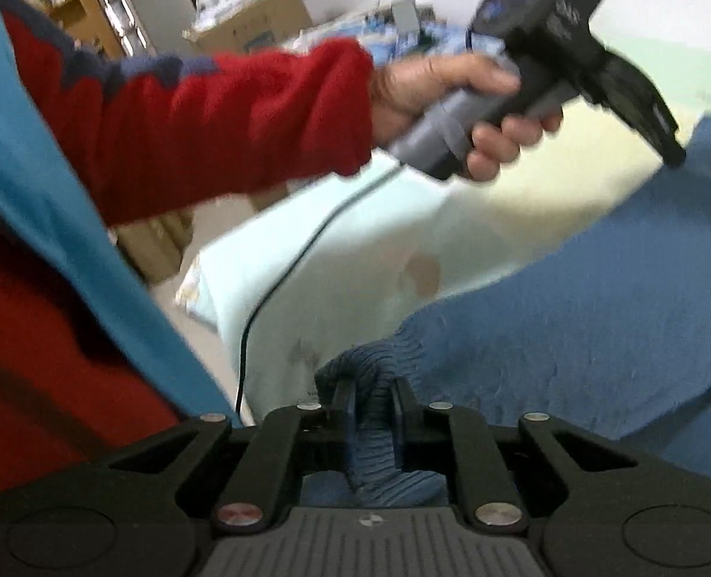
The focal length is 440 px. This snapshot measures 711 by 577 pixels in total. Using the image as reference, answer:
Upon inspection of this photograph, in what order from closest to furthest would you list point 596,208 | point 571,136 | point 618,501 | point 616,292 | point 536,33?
point 618,501
point 536,33
point 616,292
point 596,208
point 571,136

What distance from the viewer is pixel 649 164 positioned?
326 mm

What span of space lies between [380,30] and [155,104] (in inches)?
34.33

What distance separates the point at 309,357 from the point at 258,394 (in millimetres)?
46

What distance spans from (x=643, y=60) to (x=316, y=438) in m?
0.67

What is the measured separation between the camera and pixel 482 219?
1.161 ft

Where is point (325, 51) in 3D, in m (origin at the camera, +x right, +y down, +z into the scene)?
(-0.021, -0.161, 0.268)

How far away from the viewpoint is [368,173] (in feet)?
1.55

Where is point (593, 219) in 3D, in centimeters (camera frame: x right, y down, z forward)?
(18.6, -5.4, 30.7)

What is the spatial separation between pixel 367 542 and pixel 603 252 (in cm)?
25.9

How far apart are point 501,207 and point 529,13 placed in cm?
19.1

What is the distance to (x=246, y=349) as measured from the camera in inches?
13.63

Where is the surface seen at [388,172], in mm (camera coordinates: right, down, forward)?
(35, -123, 457)

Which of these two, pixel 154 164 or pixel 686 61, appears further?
pixel 686 61

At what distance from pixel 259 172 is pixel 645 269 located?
0.874 ft

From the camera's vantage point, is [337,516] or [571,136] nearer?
[337,516]

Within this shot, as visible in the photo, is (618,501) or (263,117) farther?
(263,117)

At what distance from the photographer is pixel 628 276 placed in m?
0.23

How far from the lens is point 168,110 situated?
27.4cm

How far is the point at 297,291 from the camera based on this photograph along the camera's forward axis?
37.2 cm

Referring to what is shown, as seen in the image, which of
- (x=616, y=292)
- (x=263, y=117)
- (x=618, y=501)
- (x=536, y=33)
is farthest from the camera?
(x=263, y=117)

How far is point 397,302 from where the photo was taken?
1.060 feet

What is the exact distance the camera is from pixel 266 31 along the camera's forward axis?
4.000 feet
